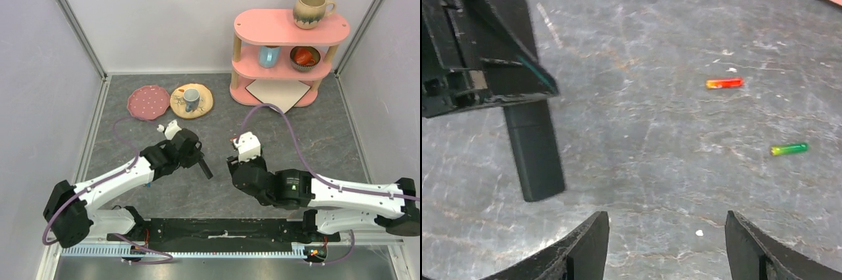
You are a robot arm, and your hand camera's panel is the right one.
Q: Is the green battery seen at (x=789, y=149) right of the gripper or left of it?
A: For the green battery seen at (x=789, y=149), it's right.
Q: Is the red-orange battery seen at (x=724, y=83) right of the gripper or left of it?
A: For the red-orange battery seen at (x=724, y=83), it's right.
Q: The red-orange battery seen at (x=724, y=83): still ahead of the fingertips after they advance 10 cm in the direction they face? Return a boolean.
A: true
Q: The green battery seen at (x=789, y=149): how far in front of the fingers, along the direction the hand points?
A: The green battery seen at (x=789, y=149) is 0.186 m ahead.
